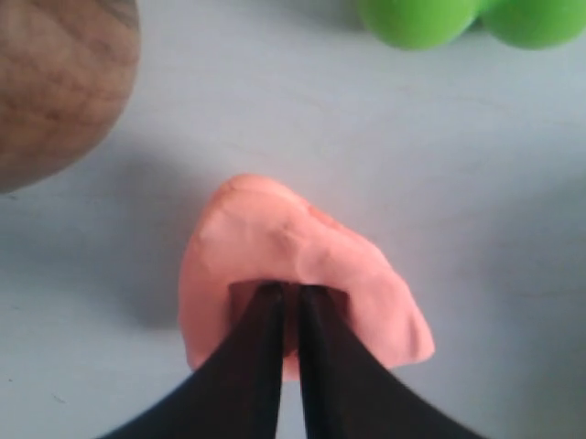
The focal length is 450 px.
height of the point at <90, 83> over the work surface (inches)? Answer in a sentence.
Its height is 1.6 in.
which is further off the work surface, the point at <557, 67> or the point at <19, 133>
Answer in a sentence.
The point at <19, 133> is higher.
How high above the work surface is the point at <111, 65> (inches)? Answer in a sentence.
Its height is 1.4 in.
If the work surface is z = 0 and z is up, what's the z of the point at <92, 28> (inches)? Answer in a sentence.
It's 1.7 in up.
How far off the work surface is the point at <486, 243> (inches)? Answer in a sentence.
It's 0.0 in up.
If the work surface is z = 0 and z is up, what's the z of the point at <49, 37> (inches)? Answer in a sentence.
It's 2.2 in up.
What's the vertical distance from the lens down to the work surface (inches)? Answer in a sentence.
The camera is at 5.2 in.
